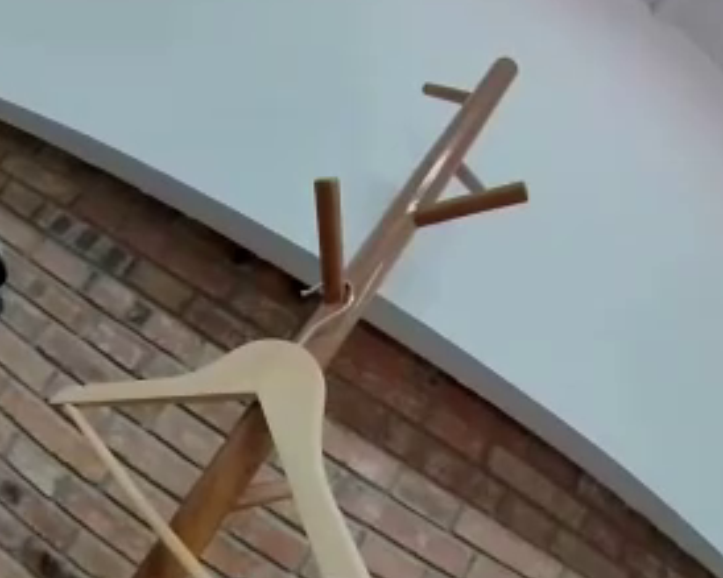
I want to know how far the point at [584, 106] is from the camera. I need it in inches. 29 in.
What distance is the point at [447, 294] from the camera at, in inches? 21 in.
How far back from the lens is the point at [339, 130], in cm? 59 cm.
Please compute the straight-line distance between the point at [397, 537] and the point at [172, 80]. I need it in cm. 79 cm.
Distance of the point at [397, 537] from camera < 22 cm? Nope.
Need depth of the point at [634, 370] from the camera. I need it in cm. 54 cm.
